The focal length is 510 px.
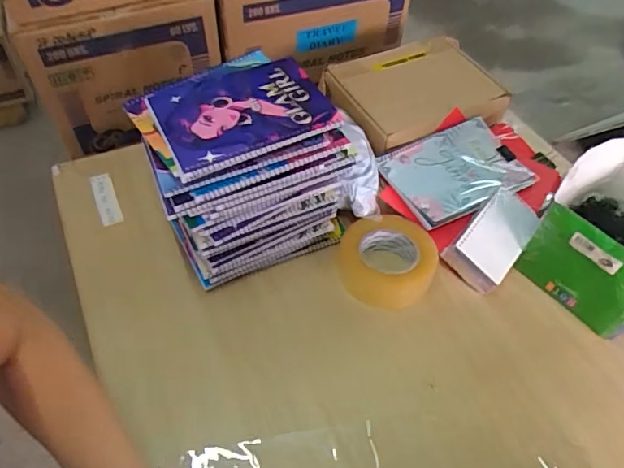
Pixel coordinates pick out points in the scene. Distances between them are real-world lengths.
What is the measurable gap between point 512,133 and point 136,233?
2.285 ft

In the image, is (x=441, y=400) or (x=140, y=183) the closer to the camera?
(x=441, y=400)

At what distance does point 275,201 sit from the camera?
65.2 cm

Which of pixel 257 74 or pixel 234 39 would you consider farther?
pixel 234 39

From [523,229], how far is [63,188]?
2.452ft

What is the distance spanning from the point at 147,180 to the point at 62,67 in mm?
282

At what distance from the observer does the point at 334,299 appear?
71.6 centimetres

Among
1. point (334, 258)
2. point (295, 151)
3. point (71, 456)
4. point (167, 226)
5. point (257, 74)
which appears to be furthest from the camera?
point (167, 226)

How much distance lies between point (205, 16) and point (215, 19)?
3.0 centimetres

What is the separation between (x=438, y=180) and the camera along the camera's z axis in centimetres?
83.4

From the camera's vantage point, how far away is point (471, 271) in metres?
0.724

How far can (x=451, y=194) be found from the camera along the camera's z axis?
0.800 meters

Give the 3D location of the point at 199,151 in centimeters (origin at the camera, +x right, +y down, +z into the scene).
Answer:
(-12.6, -9.2, 56.4)

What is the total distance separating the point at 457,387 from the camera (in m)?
0.639

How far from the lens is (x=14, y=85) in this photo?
2416 millimetres

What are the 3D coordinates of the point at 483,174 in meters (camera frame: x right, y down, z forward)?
(0.284, -0.099, 0.843)

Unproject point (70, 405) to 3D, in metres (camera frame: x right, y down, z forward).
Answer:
(-0.189, 0.134, 0.394)

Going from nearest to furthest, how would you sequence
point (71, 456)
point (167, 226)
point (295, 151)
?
1. point (71, 456)
2. point (295, 151)
3. point (167, 226)

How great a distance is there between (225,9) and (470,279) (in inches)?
27.17

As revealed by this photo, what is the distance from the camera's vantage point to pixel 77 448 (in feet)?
1.276

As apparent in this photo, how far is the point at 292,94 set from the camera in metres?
0.632

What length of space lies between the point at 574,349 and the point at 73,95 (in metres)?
0.963

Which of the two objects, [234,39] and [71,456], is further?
[234,39]
